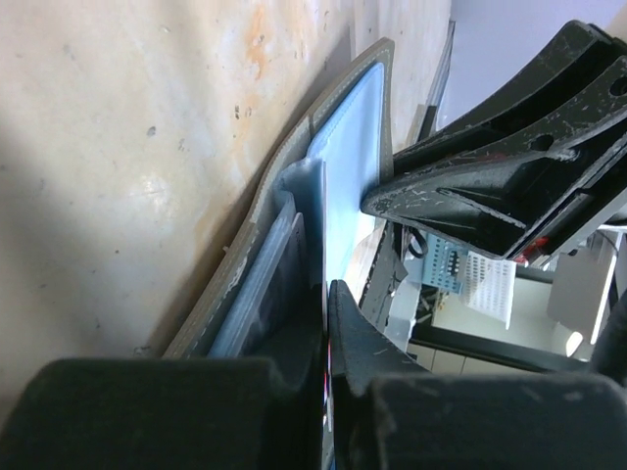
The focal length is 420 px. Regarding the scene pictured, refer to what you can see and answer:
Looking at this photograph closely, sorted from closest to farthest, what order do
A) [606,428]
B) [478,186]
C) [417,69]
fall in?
1. [606,428]
2. [478,186]
3. [417,69]

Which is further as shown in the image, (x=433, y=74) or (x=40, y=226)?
(x=433, y=74)

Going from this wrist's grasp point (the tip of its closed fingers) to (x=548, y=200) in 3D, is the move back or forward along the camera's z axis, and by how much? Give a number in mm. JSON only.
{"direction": "forward", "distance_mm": 40}

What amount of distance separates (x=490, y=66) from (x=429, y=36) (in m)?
0.302

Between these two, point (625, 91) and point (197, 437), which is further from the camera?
point (625, 91)

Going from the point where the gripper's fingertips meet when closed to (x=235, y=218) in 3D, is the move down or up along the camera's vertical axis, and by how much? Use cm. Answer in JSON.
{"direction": "up", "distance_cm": 2.3}

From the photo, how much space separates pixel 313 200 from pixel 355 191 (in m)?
0.057

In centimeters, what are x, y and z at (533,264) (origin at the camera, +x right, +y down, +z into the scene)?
(11.4, 1.5, 21.4)

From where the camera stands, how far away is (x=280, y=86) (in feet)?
0.377

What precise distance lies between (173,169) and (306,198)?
47 mm

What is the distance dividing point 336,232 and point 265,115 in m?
0.066

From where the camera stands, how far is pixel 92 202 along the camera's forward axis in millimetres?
63

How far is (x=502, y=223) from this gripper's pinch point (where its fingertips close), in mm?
110

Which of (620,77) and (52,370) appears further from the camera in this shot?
(620,77)

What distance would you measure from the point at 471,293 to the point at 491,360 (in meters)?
4.111

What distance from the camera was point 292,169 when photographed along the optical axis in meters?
0.116

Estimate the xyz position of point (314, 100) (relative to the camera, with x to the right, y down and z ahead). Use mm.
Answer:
(1, -45, 140)

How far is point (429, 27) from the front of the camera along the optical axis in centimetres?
38.5

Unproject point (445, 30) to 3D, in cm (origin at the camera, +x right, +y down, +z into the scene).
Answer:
(16.6, -25.7, 52.3)

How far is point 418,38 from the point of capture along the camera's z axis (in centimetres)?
33.5

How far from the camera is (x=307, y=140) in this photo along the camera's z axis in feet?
0.417

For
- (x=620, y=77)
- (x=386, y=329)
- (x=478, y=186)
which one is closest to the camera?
(x=620, y=77)

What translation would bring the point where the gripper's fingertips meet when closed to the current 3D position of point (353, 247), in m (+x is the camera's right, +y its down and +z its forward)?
(0.013, -0.013, 0.053)

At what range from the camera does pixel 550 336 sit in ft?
15.193

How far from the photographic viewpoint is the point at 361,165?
170 millimetres

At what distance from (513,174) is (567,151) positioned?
0.026m

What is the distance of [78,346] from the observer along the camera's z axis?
0.215 feet
